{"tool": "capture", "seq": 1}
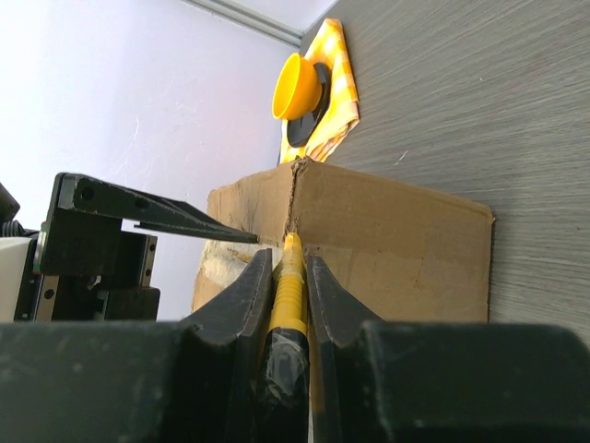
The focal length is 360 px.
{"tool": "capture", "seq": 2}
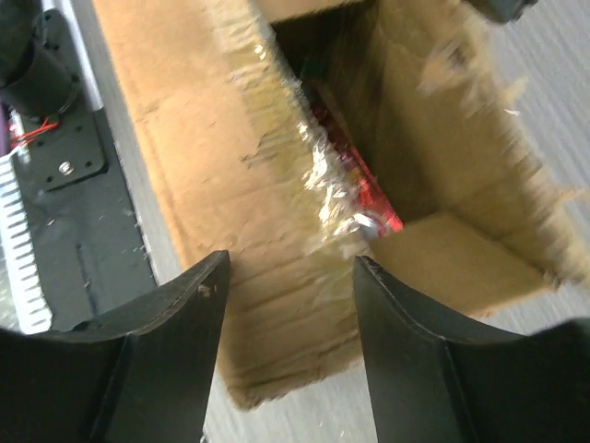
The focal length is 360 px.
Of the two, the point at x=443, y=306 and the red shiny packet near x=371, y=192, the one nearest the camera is the point at x=443, y=306.
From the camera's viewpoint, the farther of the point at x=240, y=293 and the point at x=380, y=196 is the point at x=380, y=196.
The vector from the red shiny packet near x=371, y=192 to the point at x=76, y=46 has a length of 0.35 m.
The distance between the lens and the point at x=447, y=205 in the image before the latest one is 0.26 m.
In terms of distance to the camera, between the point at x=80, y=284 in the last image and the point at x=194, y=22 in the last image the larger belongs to the point at x=80, y=284 in the last image.
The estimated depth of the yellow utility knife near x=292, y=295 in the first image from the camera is 0.11 m.
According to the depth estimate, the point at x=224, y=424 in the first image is 0.06 m from the camera.
